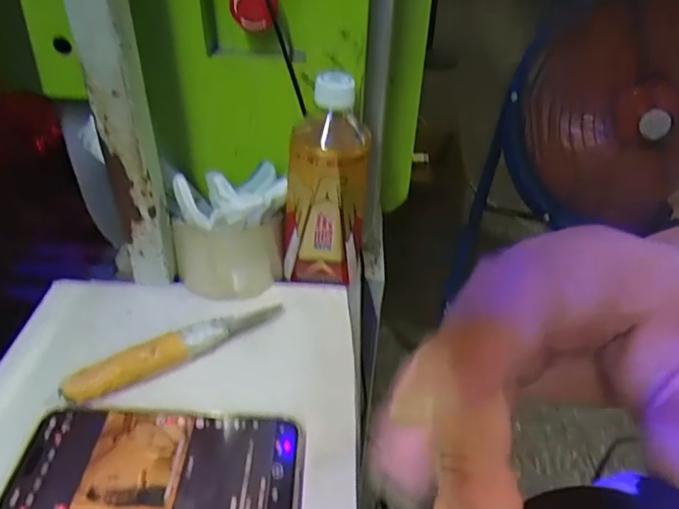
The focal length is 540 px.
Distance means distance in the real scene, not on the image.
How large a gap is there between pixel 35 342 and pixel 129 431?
0.431ft

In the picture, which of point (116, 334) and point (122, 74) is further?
point (116, 334)

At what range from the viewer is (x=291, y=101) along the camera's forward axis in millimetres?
445

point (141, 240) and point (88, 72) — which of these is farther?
point (141, 240)

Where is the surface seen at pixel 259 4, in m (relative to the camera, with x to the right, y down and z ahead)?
(-0.060, -0.188, 0.406)

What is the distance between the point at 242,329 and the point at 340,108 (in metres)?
0.189

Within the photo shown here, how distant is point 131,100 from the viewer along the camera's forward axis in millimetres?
372

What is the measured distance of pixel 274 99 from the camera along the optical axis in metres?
0.443

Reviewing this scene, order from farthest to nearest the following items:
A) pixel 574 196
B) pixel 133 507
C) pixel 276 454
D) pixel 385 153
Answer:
pixel 574 196 > pixel 385 153 > pixel 276 454 > pixel 133 507

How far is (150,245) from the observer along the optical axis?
44.2 centimetres

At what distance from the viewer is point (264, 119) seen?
1.500 ft

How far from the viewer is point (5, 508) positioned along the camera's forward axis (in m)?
0.295

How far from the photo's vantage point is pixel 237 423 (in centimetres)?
34.8

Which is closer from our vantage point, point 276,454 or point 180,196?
point 276,454

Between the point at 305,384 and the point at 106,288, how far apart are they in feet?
0.643

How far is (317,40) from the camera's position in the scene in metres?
0.438

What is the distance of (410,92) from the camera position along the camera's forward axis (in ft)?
1.964

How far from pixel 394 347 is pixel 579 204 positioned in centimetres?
72.3

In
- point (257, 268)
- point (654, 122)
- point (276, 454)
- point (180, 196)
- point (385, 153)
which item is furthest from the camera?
point (654, 122)

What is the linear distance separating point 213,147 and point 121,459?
0.906 feet

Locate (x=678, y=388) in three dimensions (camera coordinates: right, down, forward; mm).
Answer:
(84, 33, 135)

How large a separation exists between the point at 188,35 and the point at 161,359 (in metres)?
0.250

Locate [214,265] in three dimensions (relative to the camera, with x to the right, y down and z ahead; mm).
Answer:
(-107, 10, 464)
